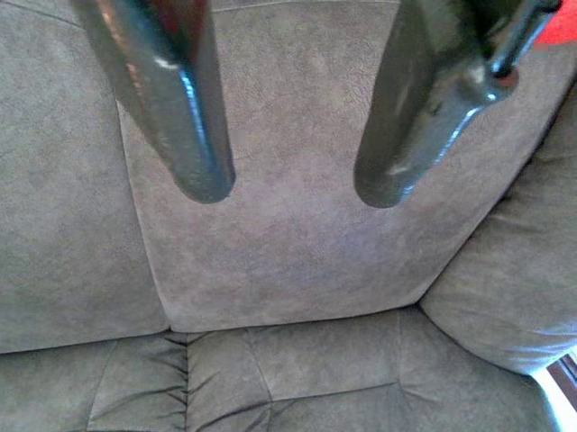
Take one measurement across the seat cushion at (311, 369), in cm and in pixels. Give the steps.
Real size ≈ 56.5 cm
Opposite edges: (188, 369), (501, 369)
Size in the image = 501 − 188 = 313 px
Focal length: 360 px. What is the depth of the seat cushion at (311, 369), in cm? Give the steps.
Depth = focal length × real size / size in the image = 360 × 56.5 / 313 = 65.0 cm
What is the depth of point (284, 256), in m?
0.47
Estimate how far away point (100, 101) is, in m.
0.32
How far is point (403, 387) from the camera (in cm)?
61.2
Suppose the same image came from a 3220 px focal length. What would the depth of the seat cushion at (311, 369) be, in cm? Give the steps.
Depth = focal length × real size / size in the image = 3220 × 56.5 / 313 = 581.2 cm
